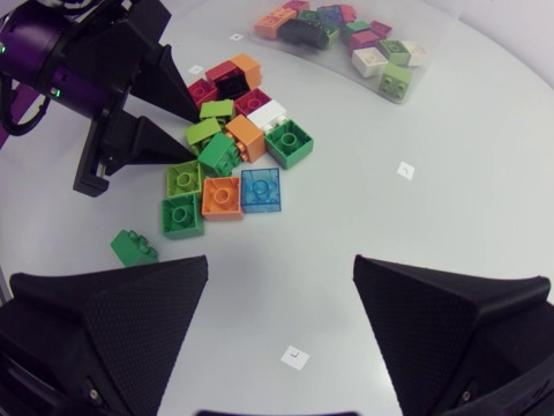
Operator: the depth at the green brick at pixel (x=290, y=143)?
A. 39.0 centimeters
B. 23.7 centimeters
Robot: B.
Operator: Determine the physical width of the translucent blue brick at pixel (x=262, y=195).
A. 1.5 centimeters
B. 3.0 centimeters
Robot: B.
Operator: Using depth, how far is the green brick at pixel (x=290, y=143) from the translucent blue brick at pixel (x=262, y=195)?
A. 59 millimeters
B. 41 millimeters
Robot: A.
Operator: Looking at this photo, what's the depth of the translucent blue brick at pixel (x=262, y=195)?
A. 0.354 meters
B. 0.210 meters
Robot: B.
